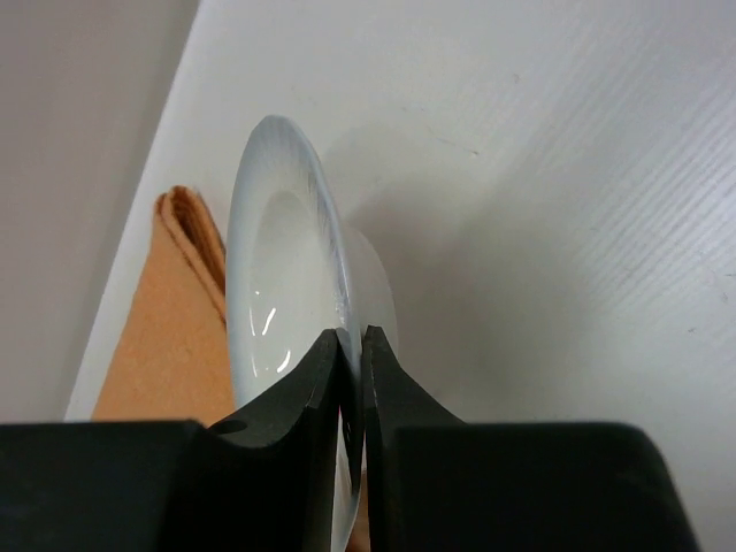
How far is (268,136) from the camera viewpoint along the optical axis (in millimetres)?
202

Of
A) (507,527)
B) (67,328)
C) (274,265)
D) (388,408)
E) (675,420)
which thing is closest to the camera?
(507,527)

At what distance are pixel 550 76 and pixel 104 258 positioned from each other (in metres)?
0.645

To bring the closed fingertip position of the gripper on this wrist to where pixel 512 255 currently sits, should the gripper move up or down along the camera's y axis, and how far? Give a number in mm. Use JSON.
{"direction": "up", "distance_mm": 30}

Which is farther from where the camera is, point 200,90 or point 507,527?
point 200,90

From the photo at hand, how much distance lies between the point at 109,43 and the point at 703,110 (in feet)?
1.700

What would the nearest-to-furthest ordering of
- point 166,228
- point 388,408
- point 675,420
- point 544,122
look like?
point 388,408 → point 675,420 → point 544,122 → point 166,228

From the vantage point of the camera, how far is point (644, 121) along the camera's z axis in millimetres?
165

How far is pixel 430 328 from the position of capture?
232 millimetres

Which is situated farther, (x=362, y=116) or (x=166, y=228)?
(x=166, y=228)

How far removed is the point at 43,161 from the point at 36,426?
604 mm

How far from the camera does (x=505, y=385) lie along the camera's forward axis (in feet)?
0.661

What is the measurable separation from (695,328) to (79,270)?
2.344ft

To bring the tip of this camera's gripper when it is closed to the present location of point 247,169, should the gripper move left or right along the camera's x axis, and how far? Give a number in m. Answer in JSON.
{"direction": "left", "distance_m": 0.054}

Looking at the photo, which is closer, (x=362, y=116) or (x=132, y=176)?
(x=362, y=116)

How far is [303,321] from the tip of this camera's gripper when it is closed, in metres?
0.074

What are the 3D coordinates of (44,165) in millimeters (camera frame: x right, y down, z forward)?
(-371, -130, 512)

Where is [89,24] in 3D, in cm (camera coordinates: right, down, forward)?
(-27.4, -24.8, 43.8)

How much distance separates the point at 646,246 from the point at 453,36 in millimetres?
140

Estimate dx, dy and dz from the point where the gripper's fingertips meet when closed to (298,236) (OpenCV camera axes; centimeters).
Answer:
(-2.8, -3.9, 6.2)

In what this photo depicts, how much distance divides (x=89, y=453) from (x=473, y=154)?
209 millimetres

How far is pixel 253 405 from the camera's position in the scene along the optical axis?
3.29 inches

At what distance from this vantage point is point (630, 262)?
6.59 inches

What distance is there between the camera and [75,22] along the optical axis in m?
0.430

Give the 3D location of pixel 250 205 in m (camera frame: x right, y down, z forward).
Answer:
(-0.060, -0.037, 0.226)

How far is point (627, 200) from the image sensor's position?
16.8 centimetres

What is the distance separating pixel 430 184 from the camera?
0.766 ft
